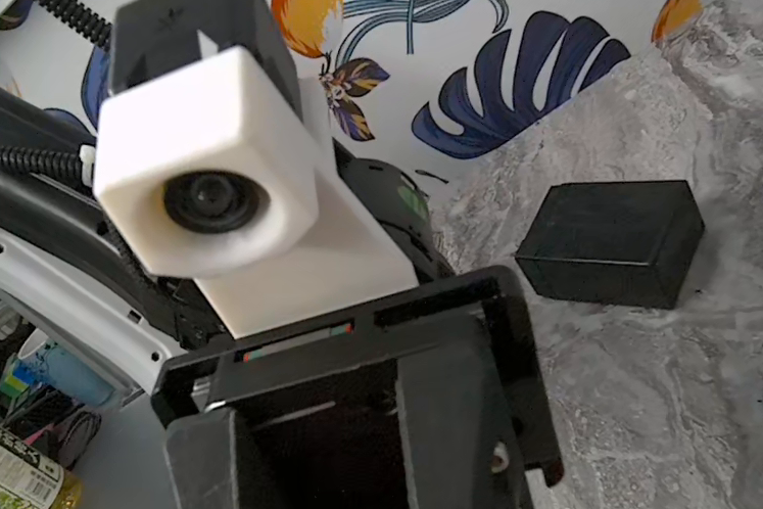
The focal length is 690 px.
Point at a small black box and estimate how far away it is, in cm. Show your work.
Location: (616, 234)
Endpoints: (604, 302), (614, 182)
Size in pixels = sqrt((614 - 604)^2 + (302 - 182)^2) = 120 px
Real size ≈ 8.0 cm
Distance = focal length * real size / size in pixels = 690 * 8.0 / 120 = 46.0 cm
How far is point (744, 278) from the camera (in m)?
0.438
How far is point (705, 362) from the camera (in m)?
0.421
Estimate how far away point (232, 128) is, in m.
0.119
